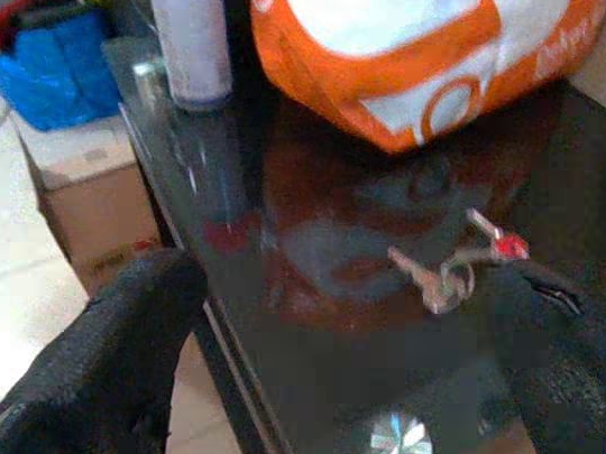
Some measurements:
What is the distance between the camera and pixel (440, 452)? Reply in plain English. Measured from the camera, pixel (440, 452) is 21.1 cm away.
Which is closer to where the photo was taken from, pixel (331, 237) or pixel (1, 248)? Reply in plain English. When pixel (331, 237) and pixel (1, 248) are compared by distance to the camera, the closer is pixel (331, 237).
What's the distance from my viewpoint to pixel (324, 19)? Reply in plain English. The depth of pixel (324, 19) is 30.5 cm.
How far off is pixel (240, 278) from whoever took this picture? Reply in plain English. The distance from the camera to pixel (240, 278) is 29.2 cm.
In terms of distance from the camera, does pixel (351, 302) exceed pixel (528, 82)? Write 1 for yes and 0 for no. 0
